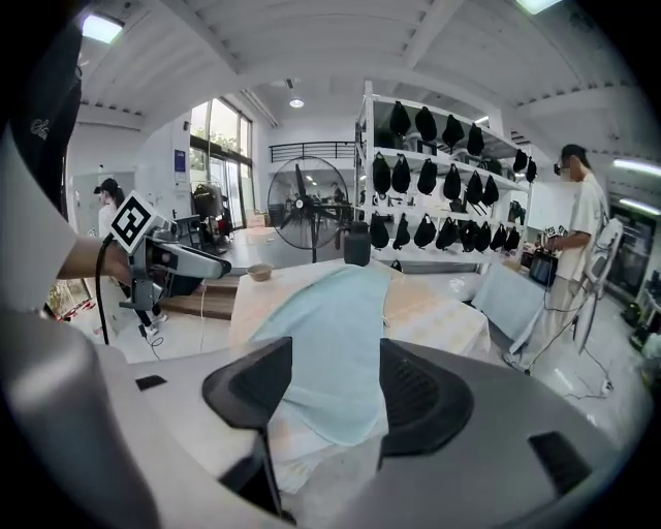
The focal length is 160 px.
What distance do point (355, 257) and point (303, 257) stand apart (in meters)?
1.671

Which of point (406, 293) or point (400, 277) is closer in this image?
point (406, 293)

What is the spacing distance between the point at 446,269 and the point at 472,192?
1308 millimetres

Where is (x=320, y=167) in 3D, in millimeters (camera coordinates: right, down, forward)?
(-104, -757, 1136)

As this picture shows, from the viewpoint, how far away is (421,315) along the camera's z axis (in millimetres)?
417

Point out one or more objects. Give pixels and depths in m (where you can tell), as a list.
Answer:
- standing person [578, 239]
- towel [336, 352]: 0.308 m

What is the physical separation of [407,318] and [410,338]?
78mm

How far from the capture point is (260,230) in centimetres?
460.1

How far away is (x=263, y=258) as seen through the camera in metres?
2.293

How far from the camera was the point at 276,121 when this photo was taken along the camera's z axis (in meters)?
4.891

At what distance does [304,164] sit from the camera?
3.785 feet

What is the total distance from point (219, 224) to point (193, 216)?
92.6 centimetres

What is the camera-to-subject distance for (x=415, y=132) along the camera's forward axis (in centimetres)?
97.2

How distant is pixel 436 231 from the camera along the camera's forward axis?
1.059 m

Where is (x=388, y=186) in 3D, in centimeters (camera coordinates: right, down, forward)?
(39.1, -53.6, 100.6)

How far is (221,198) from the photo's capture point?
3.257 m

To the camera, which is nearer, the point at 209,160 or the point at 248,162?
the point at 209,160

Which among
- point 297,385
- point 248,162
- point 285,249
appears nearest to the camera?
point 297,385
